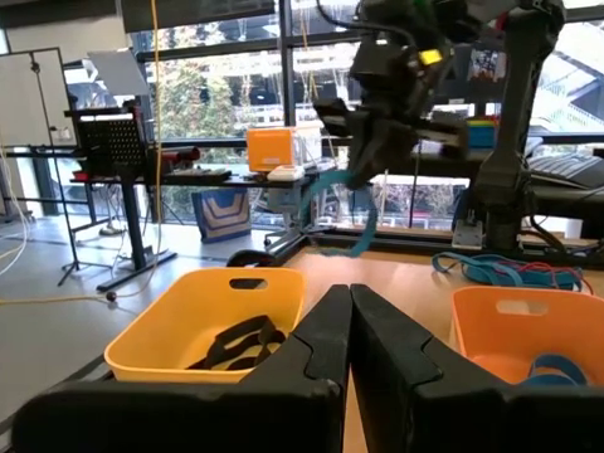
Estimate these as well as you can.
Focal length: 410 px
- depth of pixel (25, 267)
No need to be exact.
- Pixel (25, 267) sits about 10 ft away.
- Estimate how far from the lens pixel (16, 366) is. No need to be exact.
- I'd estimate 6 ft.
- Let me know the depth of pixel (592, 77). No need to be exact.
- I'd estimate 9 ft.
